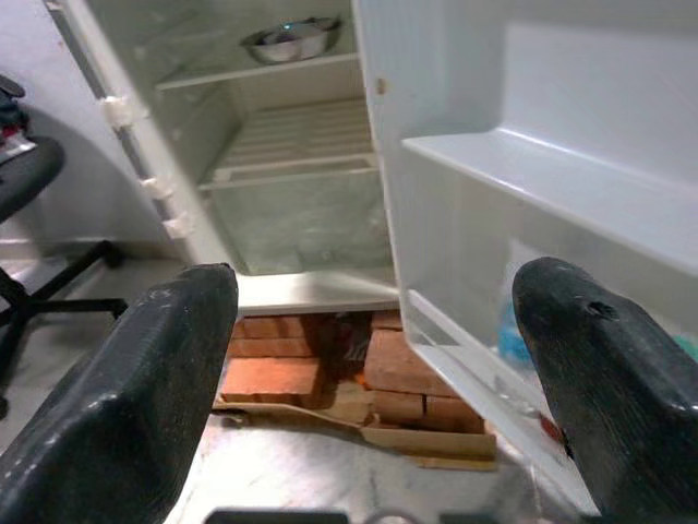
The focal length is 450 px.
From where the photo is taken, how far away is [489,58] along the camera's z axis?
1.299 ft

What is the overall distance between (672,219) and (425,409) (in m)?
0.627

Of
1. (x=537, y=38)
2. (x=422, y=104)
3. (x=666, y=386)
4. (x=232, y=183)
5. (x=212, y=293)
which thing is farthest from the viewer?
(x=232, y=183)

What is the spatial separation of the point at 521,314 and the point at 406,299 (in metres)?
0.524

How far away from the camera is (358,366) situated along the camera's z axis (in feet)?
3.294

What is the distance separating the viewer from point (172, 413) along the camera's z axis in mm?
68

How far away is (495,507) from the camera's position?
0.771m

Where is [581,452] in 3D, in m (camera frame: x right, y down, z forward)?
(0.040, 0.033, 0.078)

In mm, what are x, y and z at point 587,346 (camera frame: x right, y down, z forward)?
(38, 13, 72)

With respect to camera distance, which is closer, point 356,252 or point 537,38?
point 537,38

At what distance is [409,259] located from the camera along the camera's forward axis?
1.857 ft

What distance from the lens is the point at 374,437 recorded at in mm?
866

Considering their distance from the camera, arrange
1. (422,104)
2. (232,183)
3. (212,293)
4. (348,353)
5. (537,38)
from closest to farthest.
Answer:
(212,293) < (537,38) < (422,104) < (232,183) < (348,353)

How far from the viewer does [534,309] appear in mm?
91

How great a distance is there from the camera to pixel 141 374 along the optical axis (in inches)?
2.36

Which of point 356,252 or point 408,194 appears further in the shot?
point 356,252

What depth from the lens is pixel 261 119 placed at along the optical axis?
0.905 m

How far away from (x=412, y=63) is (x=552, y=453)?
0.442m

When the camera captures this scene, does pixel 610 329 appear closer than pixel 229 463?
Yes

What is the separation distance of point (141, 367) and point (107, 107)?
66.1 centimetres

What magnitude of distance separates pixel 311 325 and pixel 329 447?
0.245 m

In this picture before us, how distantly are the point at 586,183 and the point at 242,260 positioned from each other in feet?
2.326

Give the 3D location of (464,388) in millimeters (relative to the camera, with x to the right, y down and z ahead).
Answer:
(150, 166, 595)
